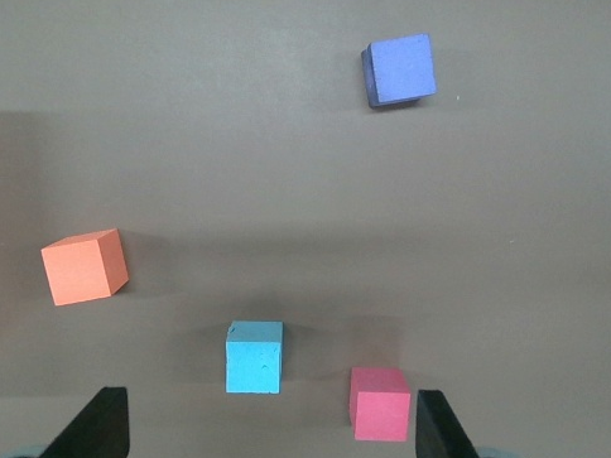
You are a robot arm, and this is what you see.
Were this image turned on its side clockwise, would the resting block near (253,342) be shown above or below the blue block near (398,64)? above
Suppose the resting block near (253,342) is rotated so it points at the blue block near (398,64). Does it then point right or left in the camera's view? right
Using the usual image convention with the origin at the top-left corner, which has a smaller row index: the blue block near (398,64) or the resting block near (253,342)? the blue block
